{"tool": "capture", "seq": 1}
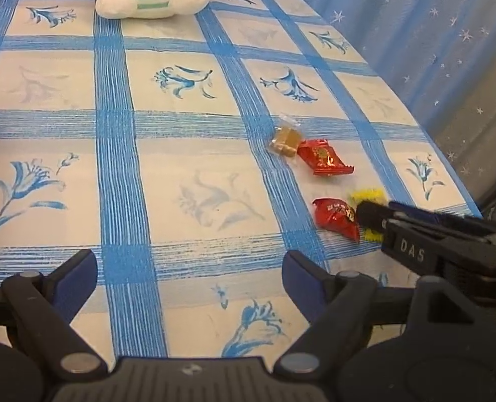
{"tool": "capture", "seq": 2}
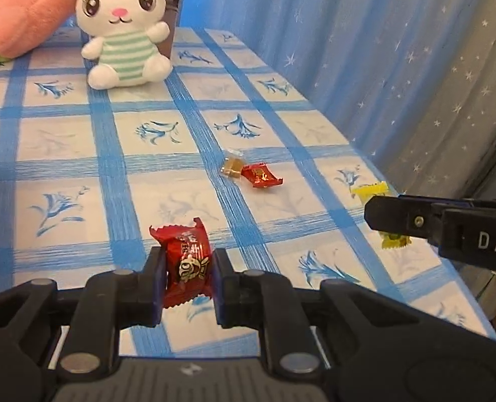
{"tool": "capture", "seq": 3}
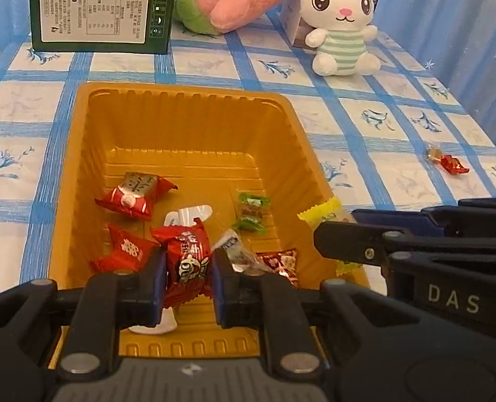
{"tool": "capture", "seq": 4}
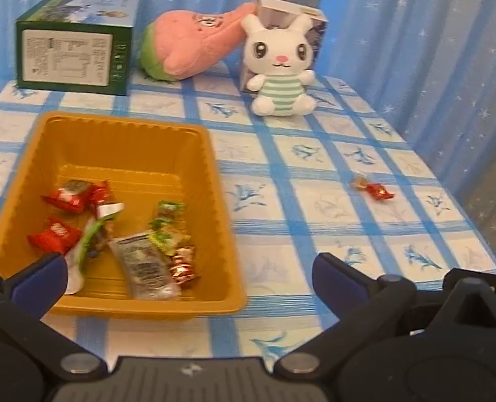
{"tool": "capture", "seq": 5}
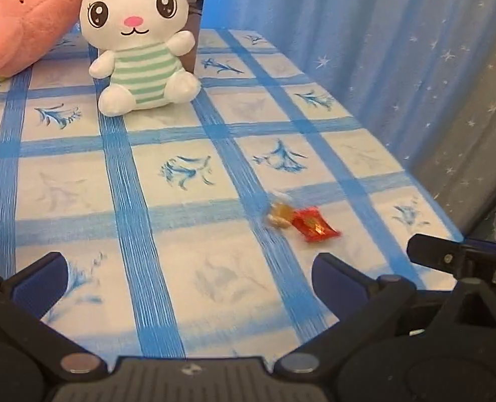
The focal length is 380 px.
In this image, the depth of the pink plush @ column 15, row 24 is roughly three hundred forty-six millimetres.
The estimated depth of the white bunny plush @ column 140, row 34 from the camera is three hundred fifty-five millimetres.
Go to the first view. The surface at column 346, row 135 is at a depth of three hundred forty-three millimetres.
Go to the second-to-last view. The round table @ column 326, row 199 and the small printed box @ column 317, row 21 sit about three hundred fifty millimetres from each other.
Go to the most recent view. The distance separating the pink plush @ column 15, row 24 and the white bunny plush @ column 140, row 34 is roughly one hundred sixty-six millimetres.
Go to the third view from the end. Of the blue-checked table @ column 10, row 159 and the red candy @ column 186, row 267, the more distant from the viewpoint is the blue-checked table.
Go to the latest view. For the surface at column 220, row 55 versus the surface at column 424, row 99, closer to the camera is the surface at column 220, row 55.
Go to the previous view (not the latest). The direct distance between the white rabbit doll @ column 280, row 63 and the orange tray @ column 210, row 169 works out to three hundred millimetres.
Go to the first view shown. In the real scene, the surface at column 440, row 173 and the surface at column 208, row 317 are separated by three hundred one millimetres, point to point.
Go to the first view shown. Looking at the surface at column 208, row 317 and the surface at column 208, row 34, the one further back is the surface at column 208, row 34.
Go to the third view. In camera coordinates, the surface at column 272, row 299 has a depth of ninety-two millimetres.
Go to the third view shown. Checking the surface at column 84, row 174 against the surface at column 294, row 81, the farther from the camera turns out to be the surface at column 294, row 81.
